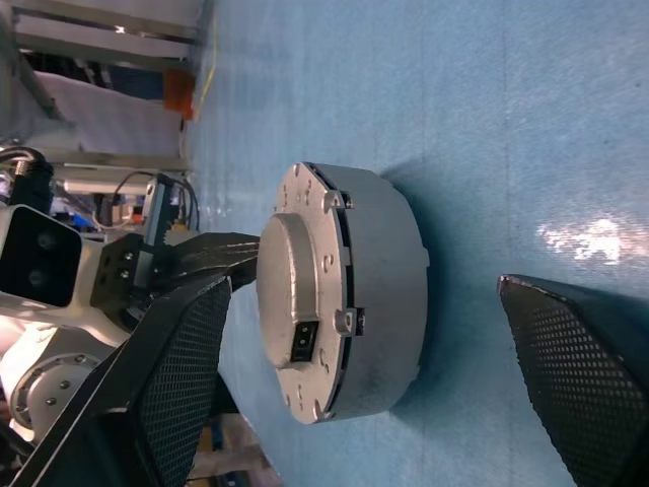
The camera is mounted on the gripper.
Question: Between the spot at pixel [503, 154] and the spot at pixel [349, 89], which is nearer the lens?
A: the spot at pixel [503, 154]
B: the spot at pixel [349, 89]
Answer: A

Question: What's the depth to the spot at pixel [600, 454]?
A: 10.0 cm
B: 4.3 cm
C: 6.5 cm
Answer: C

Question: What's the z-distance of the motor housing @ [380, 294] from the camera?
A: 6.4 cm
B: 11.7 cm
Answer: B

Question: Taking 9.4 cm as the threshold, is the spot at pixel [220, 260] beyond it from the camera?
A: No
B: Yes
Answer: B

Question: Compute the depth of the spot at pixel [608, 138] in camera coordinates.
A: 8.8 cm
B: 1.9 cm
C: 4.1 cm
Answer: A

Question: Which has the larger distance to the camera, the spot at pixel [155, 334] or the spot at pixel [27, 308]?
A: the spot at pixel [155, 334]
B: the spot at pixel [27, 308]
Answer: B

